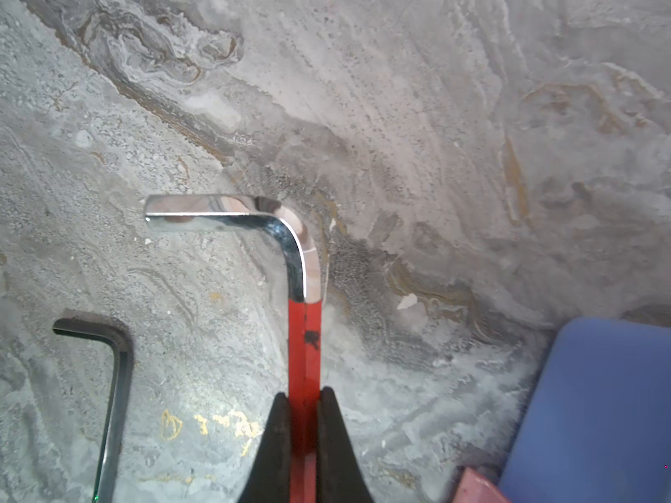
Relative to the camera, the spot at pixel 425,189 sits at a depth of 18 cm.
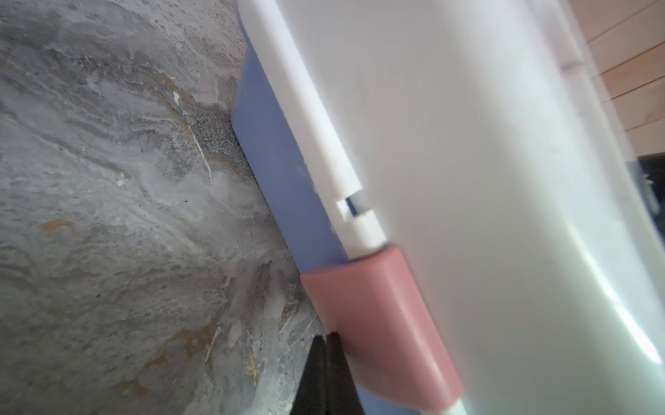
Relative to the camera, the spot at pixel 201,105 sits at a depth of 14 cm.
